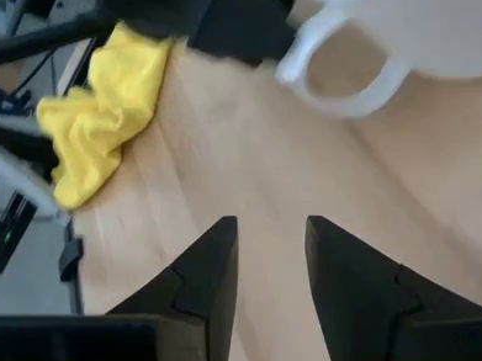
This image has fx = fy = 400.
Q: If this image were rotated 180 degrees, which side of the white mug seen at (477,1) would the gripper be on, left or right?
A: Right
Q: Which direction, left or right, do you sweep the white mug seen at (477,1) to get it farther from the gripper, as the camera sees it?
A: Right
